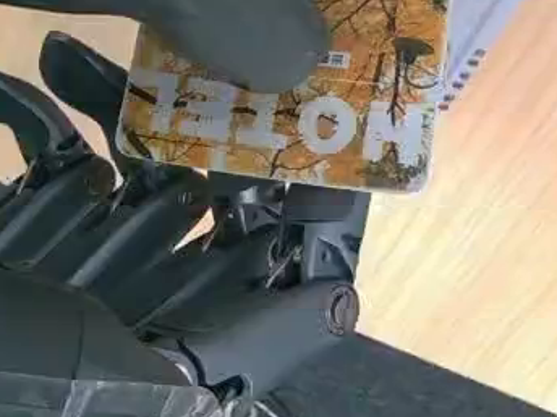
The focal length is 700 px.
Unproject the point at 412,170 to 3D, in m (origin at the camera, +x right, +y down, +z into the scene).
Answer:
(0.025, -0.007, 0.129)

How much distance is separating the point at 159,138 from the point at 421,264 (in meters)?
0.148

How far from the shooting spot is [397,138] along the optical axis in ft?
0.424

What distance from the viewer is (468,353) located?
27.8 centimetres

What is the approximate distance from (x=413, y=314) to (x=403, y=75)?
158 mm

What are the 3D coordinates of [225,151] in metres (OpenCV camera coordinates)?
(-0.010, -0.011, 0.133)

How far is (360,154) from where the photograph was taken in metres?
0.130

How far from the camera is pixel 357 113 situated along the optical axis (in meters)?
0.130

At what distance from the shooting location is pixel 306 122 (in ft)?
0.430

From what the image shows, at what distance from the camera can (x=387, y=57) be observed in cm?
12.9

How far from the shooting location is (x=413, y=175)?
0.129 metres

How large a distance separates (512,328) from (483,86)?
103 millimetres

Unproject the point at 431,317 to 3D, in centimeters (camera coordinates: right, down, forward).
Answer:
(5.9, 4.2, 27.0)

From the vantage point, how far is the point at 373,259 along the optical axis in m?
0.257

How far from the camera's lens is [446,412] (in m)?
1.353
